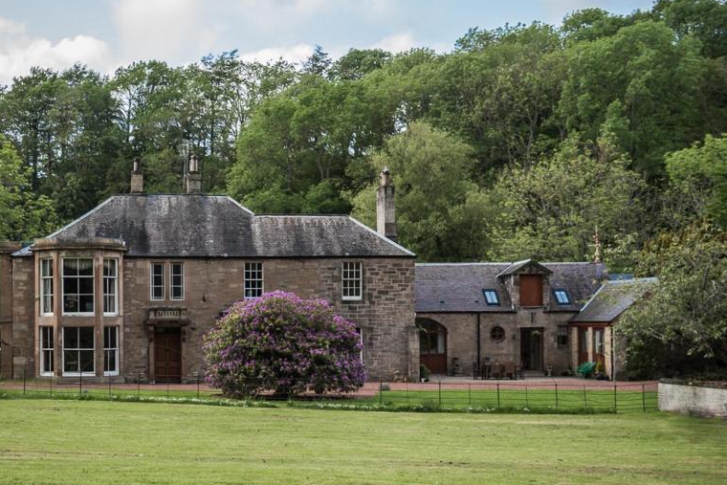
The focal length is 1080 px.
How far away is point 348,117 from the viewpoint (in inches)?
3068

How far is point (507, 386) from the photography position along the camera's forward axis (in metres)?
44.1

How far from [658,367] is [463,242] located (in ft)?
68.8

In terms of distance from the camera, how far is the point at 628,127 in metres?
76.8

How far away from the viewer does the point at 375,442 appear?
2519 cm

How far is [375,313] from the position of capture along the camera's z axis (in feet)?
159

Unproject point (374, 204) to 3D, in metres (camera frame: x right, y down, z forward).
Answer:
(0.66, -2.31, 65.31)

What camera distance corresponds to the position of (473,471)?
806 inches

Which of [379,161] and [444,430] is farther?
[379,161]

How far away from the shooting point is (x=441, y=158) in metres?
67.6

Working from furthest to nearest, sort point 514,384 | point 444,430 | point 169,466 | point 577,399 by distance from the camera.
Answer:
point 514,384 > point 577,399 > point 444,430 > point 169,466

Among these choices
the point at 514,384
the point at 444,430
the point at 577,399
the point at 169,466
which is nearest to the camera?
the point at 169,466

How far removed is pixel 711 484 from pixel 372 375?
29.0 metres

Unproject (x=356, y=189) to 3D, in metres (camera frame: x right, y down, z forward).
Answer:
(-0.51, -3.69, 75.69)

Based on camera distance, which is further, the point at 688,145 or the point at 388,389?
the point at 688,145

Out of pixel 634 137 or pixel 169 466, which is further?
pixel 634 137

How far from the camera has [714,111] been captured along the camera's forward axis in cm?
7720

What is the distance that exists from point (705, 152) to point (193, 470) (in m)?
54.7

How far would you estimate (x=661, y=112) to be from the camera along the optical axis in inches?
3001

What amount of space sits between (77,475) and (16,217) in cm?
4301

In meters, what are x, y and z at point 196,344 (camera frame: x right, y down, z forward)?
(-7.32, 4.49, 47.17)

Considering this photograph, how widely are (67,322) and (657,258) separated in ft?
78.3

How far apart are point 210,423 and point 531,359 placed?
28.8 metres
